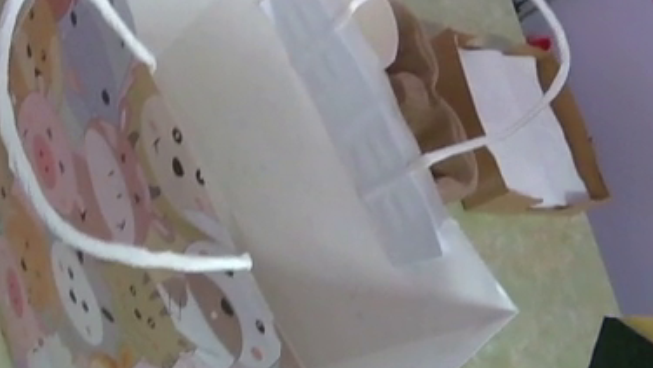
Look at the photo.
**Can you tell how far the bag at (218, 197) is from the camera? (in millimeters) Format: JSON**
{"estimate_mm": 229}

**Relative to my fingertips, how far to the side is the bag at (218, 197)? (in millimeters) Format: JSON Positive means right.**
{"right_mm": -14}

